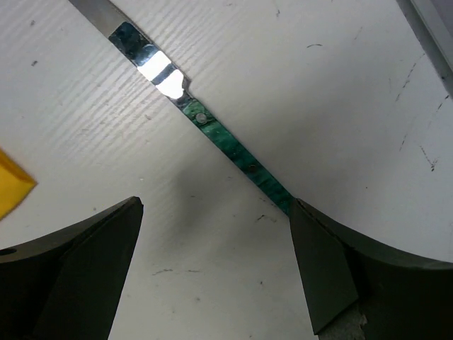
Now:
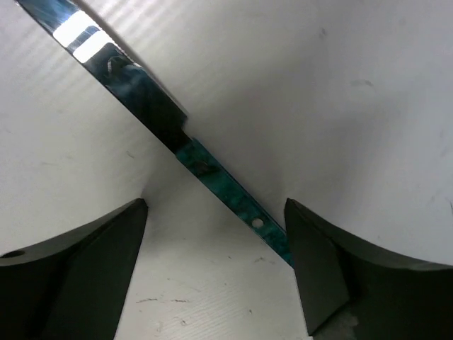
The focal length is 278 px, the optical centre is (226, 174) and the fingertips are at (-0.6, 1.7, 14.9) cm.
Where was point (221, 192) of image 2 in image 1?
[219, 140]
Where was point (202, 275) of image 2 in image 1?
[211, 236]
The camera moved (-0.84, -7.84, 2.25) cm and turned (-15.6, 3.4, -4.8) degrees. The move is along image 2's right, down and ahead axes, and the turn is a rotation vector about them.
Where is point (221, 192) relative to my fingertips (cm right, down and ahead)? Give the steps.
Match in image 1: (219, 140)
Lens distortion: small
With the camera's turn undone = (219, 140) rotated by (15.6, -3.4, 4.8) degrees = (208, 57)
Shift in y = 57 - 192 = -135 px
Pixels from centre = 57 - 174 = -117 px
Depth = (focal length * move down - pixels from centre * move ahead) / shift = (278 * (-7.84) - (-117) * 2.25) / (-135) = (-2179.52 - (-263.25)) / (-135) = -1916.27 / (-135) = 14.2 cm
Right of the camera = (x - centre x) * depth / focal length = (221 - 226) * 14.2 / 278 = -0.3 cm
Down from the camera = (y - centre y) * depth / focal length = (192 - 174) * 14.2 / 278 = 0.9 cm
Offset = (right, down, depth) - fingertips = (-0.3, 0.9, 14.2) - (-0.6, 1.7, 14.9) = (0.3, -0.8, -0.7) cm
Would closing now pinch that exact spot? maybe
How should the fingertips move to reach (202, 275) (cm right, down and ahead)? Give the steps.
Match in image 1: (211, 236)
Lens distortion: small
With the camera's turn undone = (211, 236) rotated by (15.6, -3.4, 4.8) degrees = (193, 157)
Shift in y = 157 - 275 = -118 px
Pixels from centre = 157 - 174 = -17 px
Depth = (focal length * move down - pixels from centre * move ahead) / shift = (278 * (-7.84) - (-17) * 2.25) / (-118) = (-2179.52 - (-38.25)) / (-118) = -2141.27 / (-118) = 18.1 cm
Right of the camera = (x - centre x) * depth / focal length = (202 - 226) * 18.1 / 278 = -1.6 cm
Down from the camera = (y - centre y) * depth / focal length = (275 - 174) * 18.1 / 278 = 6.6 cm
Offset = (right, down, depth) - fingertips = (-1.6, 6.6, 18.1) - (-0.6, 1.7, 14.9) = (-1.0, 4.9, 3.2) cm
Would closing now pinch that exact spot? no
